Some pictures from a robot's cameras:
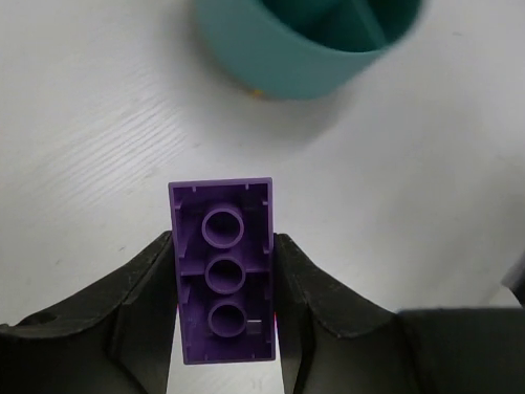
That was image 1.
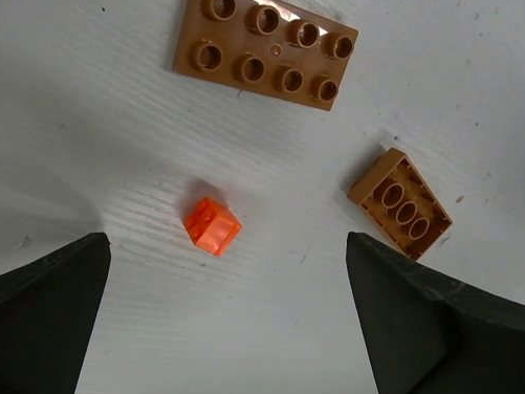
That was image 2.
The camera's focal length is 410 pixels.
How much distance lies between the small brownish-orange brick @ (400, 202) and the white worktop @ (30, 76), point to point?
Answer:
Roughly 16.6 centimeters.
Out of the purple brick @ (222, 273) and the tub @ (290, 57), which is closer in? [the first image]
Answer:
Looks like the purple brick.
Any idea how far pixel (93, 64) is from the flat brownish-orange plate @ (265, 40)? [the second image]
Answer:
About 5.7 centimeters, straight-line.
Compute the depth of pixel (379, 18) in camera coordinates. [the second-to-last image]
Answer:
Close to 30.1 centimeters.
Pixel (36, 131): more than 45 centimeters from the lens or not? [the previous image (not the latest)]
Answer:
No.
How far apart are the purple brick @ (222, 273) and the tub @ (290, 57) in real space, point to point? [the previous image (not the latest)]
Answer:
Looks like 15.6 centimeters.
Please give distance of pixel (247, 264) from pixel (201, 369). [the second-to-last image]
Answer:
~16.4 centimeters
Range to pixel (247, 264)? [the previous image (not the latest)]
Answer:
Its depth is about 13.8 centimeters.
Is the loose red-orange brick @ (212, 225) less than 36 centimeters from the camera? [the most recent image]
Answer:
Yes.
